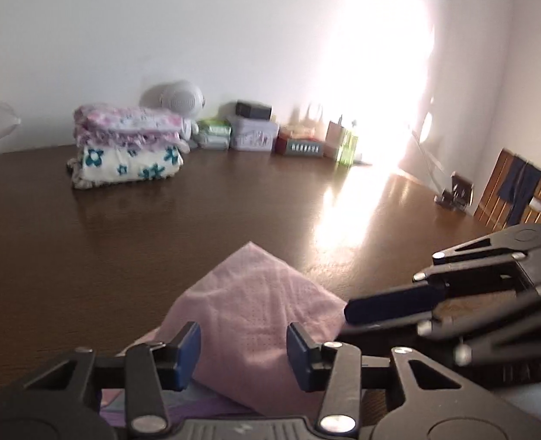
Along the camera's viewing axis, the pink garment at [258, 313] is 16.2 cm out.
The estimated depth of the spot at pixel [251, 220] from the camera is 37.9 cm.
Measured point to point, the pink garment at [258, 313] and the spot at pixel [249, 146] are 54.1 cm apart.
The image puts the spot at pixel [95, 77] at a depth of 52.6 cm.
